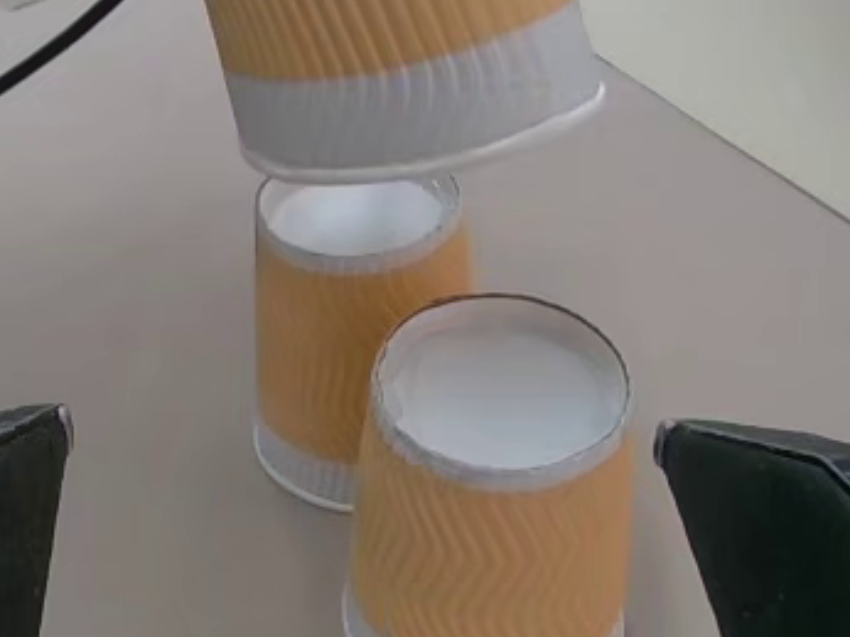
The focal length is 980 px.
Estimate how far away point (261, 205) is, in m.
0.247
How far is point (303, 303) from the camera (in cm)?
24.3
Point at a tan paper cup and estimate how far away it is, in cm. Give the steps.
Location: (492, 522)
Edges: (359, 504), (631, 524)
Apparent size = sqrt((631 - 359)^2 + (524 - 504)^2) = 273 px
Physical size ≈ 5.5 cm
Distance from the camera = focal length * physical size / apparent size = 980 * 5.5 / 273 = 19.7 cm
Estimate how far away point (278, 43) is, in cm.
18.0
